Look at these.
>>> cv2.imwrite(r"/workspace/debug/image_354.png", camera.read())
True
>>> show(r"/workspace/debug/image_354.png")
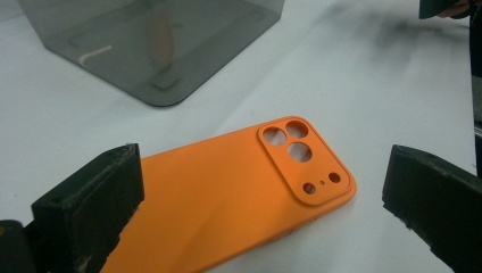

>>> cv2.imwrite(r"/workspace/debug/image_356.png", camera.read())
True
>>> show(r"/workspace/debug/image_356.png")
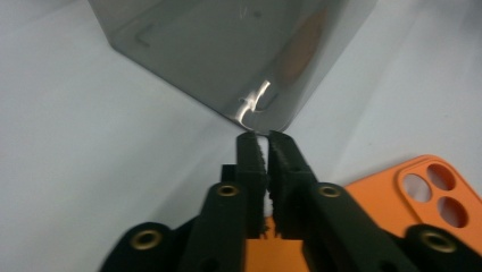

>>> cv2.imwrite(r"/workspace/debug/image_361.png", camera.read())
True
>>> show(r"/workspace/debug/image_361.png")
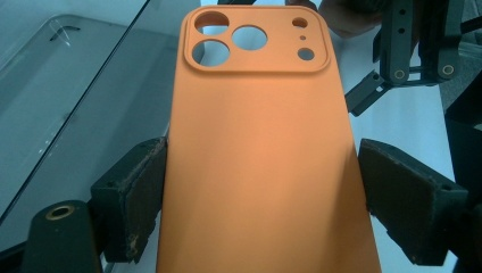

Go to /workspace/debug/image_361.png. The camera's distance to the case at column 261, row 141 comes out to 3.6 inches.
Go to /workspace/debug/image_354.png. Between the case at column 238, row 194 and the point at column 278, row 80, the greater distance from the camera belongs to the point at column 278, row 80.
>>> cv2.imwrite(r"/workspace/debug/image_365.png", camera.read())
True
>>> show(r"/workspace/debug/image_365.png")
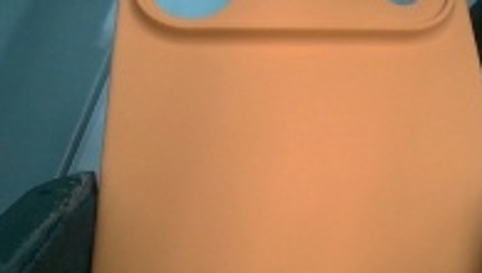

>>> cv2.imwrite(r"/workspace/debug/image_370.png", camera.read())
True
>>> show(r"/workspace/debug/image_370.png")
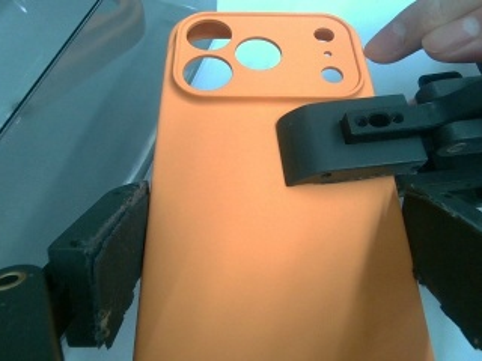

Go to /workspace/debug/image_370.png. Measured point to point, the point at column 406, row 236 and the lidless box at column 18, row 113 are 8.1 inches apart.
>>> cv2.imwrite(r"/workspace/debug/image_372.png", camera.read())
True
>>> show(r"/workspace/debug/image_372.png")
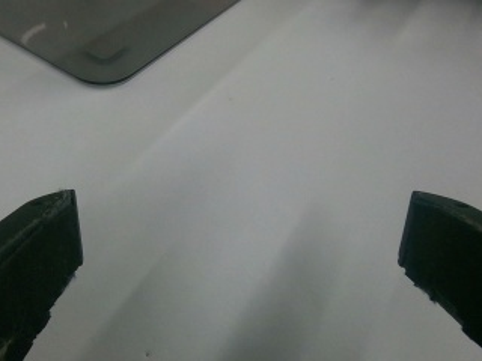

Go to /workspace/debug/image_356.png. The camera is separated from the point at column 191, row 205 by 5.5 inches.
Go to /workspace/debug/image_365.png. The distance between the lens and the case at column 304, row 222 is 3.4 inches.
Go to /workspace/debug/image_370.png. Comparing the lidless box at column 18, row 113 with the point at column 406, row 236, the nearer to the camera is the point at column 406, row 236.
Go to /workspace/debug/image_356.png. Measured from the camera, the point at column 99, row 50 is 7.5 inches away.
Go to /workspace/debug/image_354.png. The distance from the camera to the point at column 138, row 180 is 3.4 inches.
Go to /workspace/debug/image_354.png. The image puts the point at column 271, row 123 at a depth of 7.2 inches.
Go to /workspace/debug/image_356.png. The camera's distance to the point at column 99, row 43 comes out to 7.7 inches.
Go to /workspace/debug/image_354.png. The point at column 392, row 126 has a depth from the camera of 8.3 inches.
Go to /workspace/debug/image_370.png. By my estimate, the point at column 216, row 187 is 3.5 inches from the camera.
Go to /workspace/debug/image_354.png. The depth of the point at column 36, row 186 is 5.9 inches.
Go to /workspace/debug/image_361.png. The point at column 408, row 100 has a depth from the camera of 8.8 inches.
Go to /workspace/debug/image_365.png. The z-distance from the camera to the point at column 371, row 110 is 3.7 inches.
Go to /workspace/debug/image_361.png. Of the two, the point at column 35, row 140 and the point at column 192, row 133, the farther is the point at column 35, row 140.
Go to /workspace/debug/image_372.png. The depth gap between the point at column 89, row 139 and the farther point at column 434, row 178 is 1.0 inches.
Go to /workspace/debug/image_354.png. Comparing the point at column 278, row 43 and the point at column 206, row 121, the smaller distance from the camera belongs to the point at column 206, row 121.
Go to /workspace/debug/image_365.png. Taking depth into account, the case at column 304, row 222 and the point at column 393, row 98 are 1.1 inches apart.
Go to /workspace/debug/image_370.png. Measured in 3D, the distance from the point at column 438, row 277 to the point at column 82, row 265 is 3.0 inches.
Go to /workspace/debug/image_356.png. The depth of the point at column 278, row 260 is 3.9 inches.
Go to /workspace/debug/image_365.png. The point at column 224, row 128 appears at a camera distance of 3.6 inches.
